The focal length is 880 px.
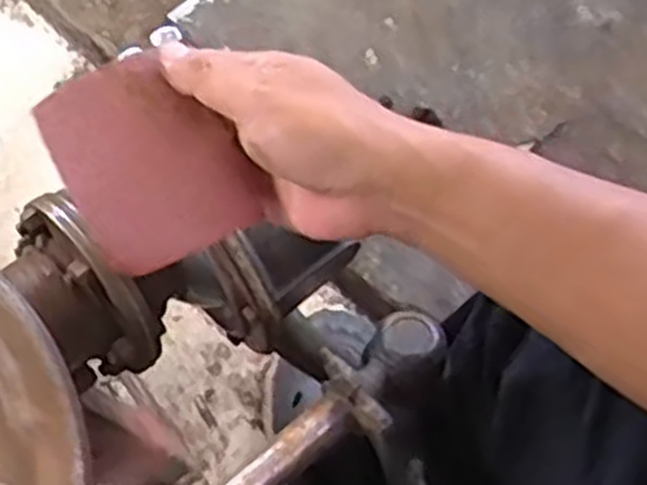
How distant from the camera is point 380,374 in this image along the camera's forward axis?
19.86 inches

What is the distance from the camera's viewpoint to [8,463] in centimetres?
42.3

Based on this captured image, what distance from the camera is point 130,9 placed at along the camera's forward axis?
98.4 cm

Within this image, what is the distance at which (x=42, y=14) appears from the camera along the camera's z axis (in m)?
0.951

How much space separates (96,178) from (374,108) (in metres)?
0.134

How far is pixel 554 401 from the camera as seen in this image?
44.8 centimetres

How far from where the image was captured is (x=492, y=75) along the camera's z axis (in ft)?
3.366

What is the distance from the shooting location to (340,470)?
25.75 inches

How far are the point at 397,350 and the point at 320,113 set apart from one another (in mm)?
182

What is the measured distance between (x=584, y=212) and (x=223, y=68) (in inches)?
6.33

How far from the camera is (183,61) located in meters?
0.396

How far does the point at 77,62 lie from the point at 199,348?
1.144 ft

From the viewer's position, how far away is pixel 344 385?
0.490 metres

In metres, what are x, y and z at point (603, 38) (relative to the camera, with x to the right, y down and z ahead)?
(0.314, -0.240, 1.078)

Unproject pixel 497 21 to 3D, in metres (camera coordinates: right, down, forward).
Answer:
(0.195, -0.260, 1.061)

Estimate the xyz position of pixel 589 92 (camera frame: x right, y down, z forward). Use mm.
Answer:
(283, -169, 1030)
